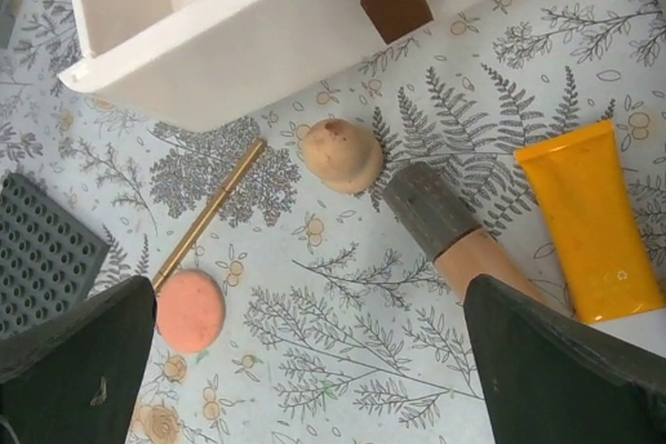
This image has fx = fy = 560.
### Turn this picture through a full turn: is the dark-capped beige tube then on the right or left of it?
right

### Hand placement for shoving the dark-capped beige tube away from the gripper: left or right side of it, from the camera's view?
left

